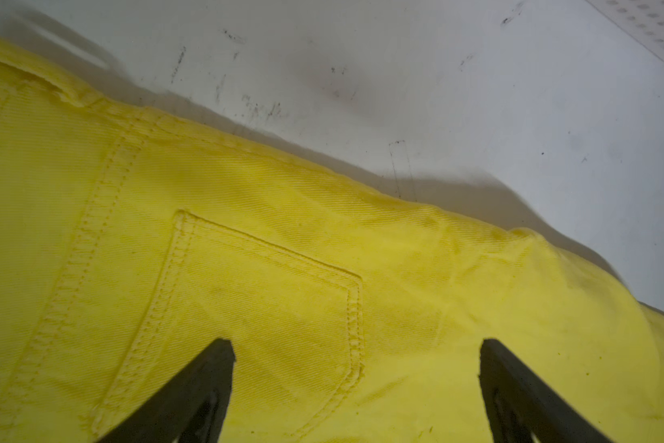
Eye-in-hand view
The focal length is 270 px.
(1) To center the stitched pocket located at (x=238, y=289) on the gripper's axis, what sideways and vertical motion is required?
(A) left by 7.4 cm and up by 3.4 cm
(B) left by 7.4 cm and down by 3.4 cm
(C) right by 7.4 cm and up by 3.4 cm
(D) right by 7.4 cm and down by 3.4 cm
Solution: (B)
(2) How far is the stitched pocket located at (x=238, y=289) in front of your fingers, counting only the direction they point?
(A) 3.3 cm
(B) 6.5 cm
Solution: (B)
